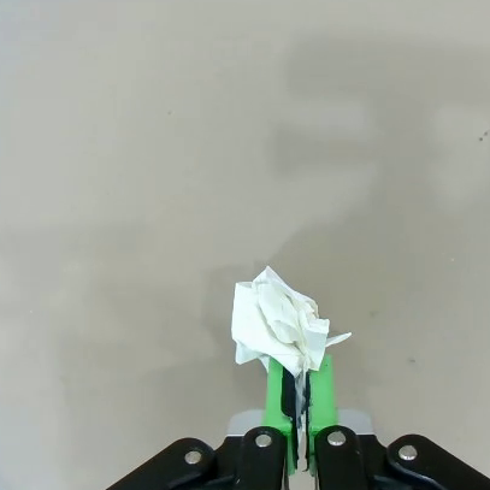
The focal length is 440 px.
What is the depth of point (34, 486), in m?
0.229
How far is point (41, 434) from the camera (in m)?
0.210
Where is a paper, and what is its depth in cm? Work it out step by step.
Pixel: (278, 324)
Endpoints: (235, 295), (317, 369)
Apparent size = sqrt((317 - 235)^2 + (369 - 295)^2) = 110 px
Real size ≈ 3.6 cm
Distance = focal length * real size / apparent size = 440 * 3.6 / 110 = 14.4 cm
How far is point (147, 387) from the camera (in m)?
0.185
